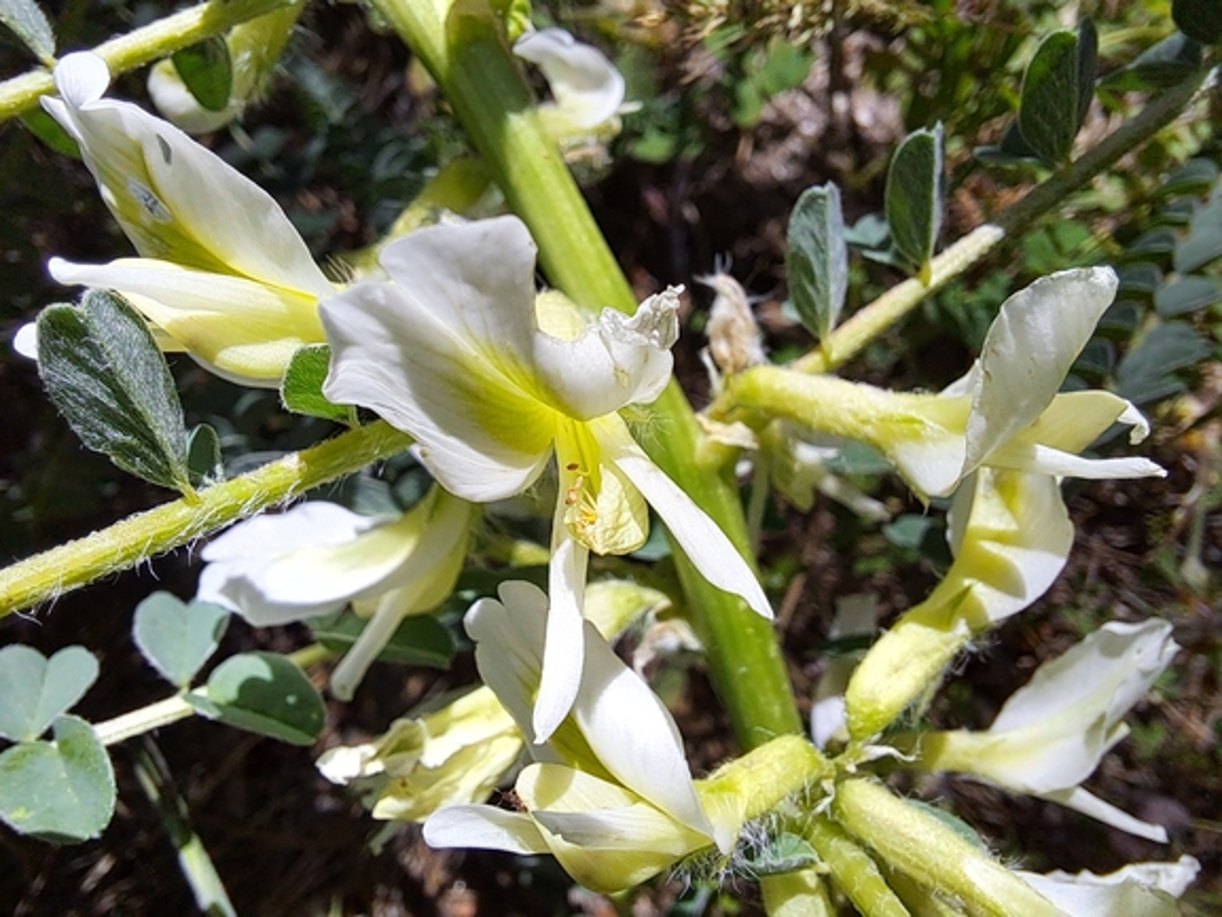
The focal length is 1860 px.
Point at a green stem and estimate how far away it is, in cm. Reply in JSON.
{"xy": [1002, 229], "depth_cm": 14.9}
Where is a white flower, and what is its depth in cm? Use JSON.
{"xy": [522, 407], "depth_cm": 11.8}
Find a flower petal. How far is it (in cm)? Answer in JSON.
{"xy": [178, 189], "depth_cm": 11.7}
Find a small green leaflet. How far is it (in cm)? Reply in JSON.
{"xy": [115, 386], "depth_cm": 12.3}
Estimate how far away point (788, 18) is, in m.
0.171
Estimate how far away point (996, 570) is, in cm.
14.3
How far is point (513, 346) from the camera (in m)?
0.111
